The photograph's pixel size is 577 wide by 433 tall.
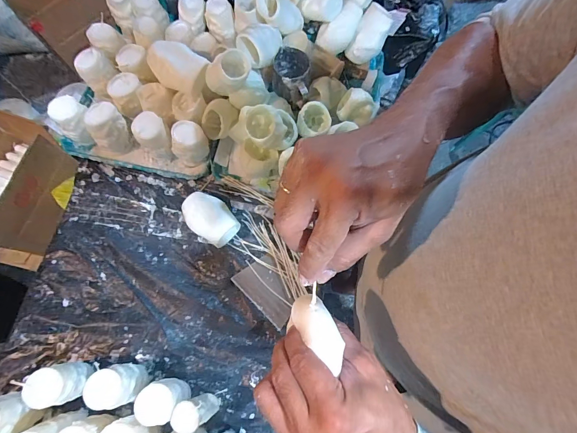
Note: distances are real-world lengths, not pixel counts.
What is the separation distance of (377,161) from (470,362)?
0.157 m

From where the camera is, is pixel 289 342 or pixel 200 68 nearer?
pixel 289 342

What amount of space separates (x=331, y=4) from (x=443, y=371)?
2.441 ft

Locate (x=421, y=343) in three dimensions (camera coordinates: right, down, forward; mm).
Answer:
(111, 106, 262)

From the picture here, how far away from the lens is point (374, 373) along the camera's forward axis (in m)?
0.242

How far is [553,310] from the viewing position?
6.86 inches

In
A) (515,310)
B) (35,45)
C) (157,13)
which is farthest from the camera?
(35,45)

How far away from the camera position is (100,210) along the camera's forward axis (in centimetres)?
69.7

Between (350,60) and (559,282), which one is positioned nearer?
(559,282)

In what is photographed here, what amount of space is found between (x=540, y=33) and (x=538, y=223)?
0.611 ft

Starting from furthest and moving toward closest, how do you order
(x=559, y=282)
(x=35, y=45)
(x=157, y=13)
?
(x=35, y=45) > (x=157, y=13) > (x=559, y=282)

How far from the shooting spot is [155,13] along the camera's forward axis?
729mm

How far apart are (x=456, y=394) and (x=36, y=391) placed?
0.595m

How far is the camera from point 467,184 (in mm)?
253

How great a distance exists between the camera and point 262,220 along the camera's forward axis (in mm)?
693

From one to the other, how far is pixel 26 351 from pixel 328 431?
675 mm

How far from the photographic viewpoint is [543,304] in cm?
17.9

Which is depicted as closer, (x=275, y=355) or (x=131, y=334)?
(x=275, y=355)

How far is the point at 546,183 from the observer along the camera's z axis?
0.628 feet

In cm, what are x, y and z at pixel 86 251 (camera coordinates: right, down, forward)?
(-42.0, 7.3, 67.0)

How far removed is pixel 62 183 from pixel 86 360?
26.58 inches

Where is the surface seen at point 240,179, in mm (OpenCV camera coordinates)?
(-107, -82, 723)

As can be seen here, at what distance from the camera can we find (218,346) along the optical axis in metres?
0.611
